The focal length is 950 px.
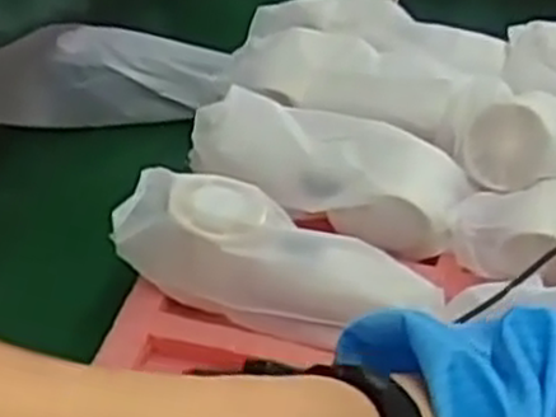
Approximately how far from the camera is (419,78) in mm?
616

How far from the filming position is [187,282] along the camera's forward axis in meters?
0.513

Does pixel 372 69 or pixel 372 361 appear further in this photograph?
pixel 372 69

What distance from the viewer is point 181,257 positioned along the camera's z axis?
50.8 cm

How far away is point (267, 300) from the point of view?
507 mm

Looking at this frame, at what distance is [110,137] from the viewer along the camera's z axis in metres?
0.744

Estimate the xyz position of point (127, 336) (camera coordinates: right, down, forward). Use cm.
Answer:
(-8.2, 7.0, 51.8)

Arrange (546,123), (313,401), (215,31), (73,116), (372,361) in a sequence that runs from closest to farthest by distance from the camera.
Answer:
(313,401) → (372,361) → (546,123) → (73,116) → (215,31)

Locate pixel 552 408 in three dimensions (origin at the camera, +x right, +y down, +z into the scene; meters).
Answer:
(0.104, 0.076, 0.356)

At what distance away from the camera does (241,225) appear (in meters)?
0.502

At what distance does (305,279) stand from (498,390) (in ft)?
0.567

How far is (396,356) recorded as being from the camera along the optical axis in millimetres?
427

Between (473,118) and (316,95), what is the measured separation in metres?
0.100

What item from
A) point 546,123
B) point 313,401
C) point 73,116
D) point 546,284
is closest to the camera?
point 313,401

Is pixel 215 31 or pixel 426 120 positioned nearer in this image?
pixel 426 120

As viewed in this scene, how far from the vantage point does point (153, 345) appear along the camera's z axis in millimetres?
510

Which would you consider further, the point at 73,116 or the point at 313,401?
the point at 73,116

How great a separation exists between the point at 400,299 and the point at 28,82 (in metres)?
0.316

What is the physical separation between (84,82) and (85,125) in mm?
37

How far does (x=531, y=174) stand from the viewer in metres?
0.561

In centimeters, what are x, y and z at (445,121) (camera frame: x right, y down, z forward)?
(10.6, -5.5, 60.5)

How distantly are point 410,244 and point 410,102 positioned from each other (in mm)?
103

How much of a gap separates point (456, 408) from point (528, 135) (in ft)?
0.846
